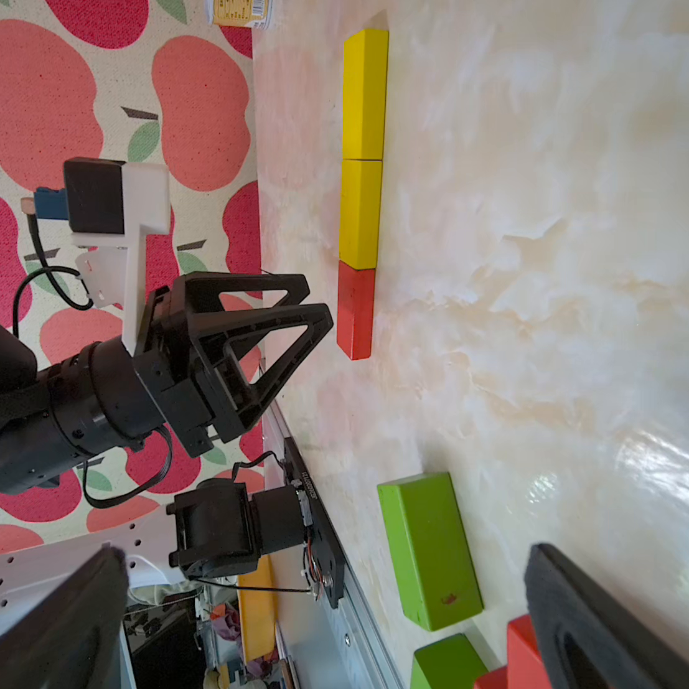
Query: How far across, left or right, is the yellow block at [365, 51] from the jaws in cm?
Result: right 2.1
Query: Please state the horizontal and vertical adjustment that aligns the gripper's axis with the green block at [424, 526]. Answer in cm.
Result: right 4.8 and down 7.9
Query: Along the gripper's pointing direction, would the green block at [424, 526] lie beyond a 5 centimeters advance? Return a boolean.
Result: True
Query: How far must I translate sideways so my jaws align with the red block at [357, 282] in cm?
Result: right 2.1
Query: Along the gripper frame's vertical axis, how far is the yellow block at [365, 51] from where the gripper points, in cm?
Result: up 11.3
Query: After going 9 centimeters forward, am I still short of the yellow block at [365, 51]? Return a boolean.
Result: True
